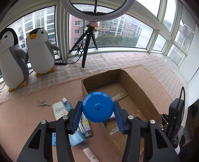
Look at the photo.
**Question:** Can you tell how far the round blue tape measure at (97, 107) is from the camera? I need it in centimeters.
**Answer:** 10.6

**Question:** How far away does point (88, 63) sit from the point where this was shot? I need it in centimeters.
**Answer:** 38.0

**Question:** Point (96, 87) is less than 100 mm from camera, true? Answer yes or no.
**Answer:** No

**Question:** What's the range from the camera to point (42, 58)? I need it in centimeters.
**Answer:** 23.8

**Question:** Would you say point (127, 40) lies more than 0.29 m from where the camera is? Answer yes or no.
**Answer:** Yes

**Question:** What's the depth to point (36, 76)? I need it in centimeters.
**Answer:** 27.8

